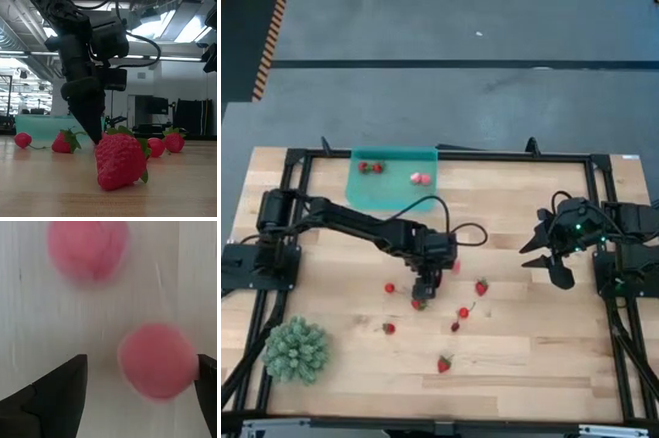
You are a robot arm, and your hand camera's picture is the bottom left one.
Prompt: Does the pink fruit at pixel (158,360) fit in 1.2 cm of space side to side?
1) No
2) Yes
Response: 1

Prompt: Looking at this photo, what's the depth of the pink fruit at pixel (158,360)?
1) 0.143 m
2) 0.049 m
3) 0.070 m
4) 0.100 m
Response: 4

